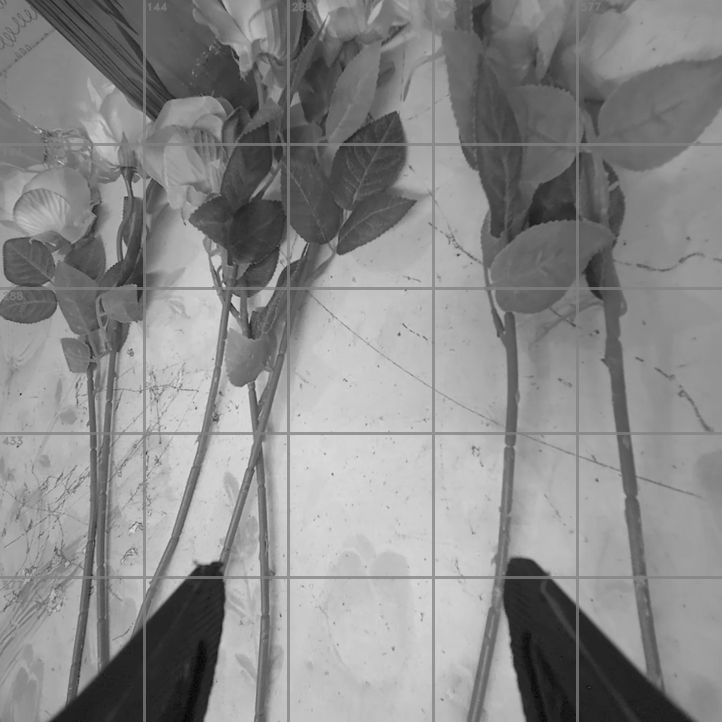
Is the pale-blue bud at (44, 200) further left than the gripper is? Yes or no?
Yes.
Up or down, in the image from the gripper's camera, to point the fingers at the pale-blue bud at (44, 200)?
Up.
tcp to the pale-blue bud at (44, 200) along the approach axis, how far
About 30.0cm.
